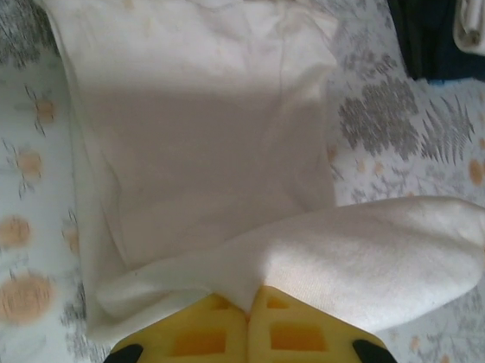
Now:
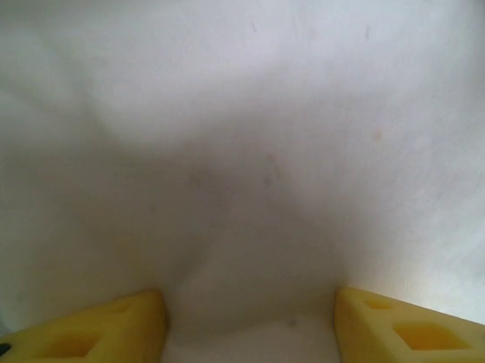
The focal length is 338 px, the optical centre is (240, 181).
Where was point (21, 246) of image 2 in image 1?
[48, 99]
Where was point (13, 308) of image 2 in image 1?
[42, 123]
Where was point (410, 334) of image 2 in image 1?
on the gripper
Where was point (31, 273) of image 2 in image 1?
[52, 111]
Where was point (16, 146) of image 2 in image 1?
[52, 60]
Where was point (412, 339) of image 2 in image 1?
on the gripper
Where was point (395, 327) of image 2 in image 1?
on the gripper
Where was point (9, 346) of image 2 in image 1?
on the gripper
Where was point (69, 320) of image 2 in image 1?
on the gripper
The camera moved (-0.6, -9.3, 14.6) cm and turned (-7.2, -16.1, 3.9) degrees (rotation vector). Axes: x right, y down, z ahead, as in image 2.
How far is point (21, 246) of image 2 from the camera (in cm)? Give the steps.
In image 1: (48, 99)
Lens distortion: small
Without the rotation = (48, 99) rotated by (7.2, 16.1, -3.9) degrees = (149, 73)
Shift in y = 73 - 246 = -173 px
Pixels from centre = 73 - 181 = -108 px
Depth = (focal length * move down - pixels from centre * move ahead) / shift = (338 * (-9.3) - (-108) * 14.6) / (-173) = (-3143.4 - (-1576.8)) / (-173) = -1566.6 / (-173) = 9.1 cm
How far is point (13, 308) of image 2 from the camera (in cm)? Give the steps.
In image 1: (42, 123)
Lens distortion: small
Without the rotation = (42, 123) rotated by (7.2, 16.1, -3.9) degrees = (146, 97)
Shift in y = 97 - 308 = -211 px
Pixels from centre = 97 - 181 = -84 px
Depth = (focal length * move down - pixels from centre * move ahead) / shift = (338 * (-9.3) - (-84) * 14.6) / (-211) = (-3143.4 - (-1226.4)) / (-211) = -1917 / (-211) = 9.1 cm
